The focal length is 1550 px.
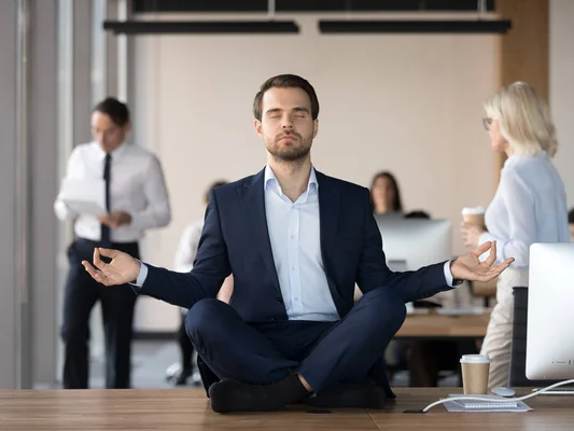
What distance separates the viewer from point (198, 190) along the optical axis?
652 inches

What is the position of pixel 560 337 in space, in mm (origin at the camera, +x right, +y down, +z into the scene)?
(728, 325, 4134)

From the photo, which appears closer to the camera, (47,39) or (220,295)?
(220,295)

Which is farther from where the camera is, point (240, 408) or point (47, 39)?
point (47, 39)

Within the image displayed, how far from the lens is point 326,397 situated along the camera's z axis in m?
4.31

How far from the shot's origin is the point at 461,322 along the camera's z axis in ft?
23.3

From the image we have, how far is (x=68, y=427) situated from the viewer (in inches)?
152

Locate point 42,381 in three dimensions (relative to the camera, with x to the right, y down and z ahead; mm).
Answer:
(-1752, 1193, 11135)

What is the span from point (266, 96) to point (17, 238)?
491 centimetres

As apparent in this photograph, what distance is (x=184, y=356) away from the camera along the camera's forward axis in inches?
463

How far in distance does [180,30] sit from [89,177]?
3.35 meters

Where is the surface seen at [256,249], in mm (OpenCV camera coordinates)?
(-92, 103, 4730)

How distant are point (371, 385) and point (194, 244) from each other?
725 cm

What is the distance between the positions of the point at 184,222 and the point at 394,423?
12595 millimetres

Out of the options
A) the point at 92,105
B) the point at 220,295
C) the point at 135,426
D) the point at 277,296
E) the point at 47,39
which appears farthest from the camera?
the point at 92,105

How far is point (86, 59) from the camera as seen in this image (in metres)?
12.1

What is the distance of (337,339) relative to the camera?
4.28m

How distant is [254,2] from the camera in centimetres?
1637

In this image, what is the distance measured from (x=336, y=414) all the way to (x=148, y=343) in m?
12.5

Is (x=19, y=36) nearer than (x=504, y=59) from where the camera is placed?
Yes

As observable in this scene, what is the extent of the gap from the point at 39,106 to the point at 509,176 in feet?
16.5

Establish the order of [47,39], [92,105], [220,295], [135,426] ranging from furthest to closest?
1. [92,105]
2. [47,39]
3. [220,295]
4. [135,426]

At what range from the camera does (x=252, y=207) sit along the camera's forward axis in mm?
4804
